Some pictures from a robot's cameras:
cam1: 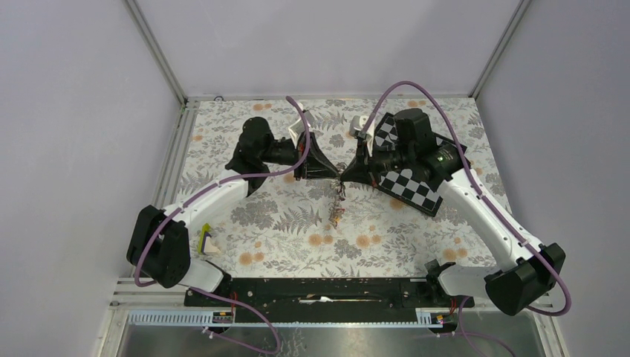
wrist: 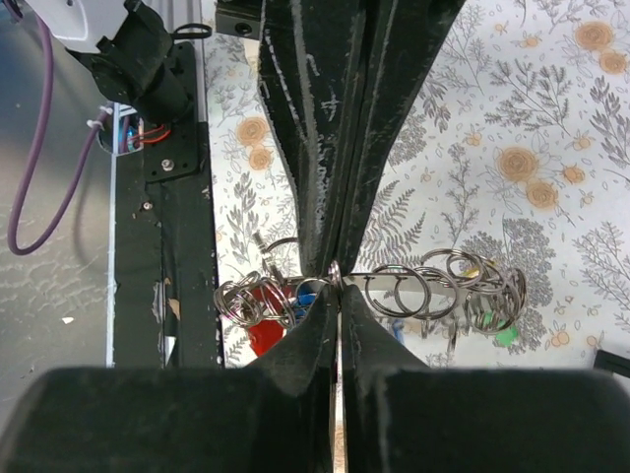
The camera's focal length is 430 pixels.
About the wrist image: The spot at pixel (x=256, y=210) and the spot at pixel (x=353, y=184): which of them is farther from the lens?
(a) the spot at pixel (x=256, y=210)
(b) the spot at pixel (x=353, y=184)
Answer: a
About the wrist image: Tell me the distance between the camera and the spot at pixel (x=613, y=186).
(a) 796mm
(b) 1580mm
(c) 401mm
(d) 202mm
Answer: c
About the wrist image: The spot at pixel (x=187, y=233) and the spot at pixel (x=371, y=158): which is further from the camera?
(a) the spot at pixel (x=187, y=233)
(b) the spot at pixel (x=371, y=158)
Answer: a
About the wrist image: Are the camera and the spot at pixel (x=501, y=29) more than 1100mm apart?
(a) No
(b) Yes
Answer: a
